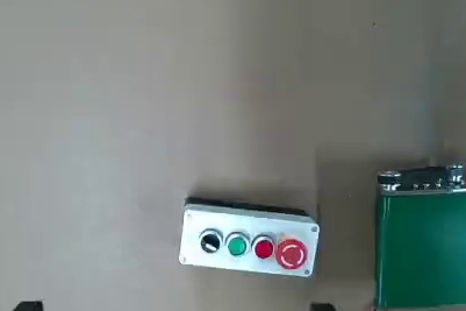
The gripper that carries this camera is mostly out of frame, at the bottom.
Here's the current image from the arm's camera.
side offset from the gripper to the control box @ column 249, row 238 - Right 0.06 m.
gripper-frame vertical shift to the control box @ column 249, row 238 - Down 0.09 m.
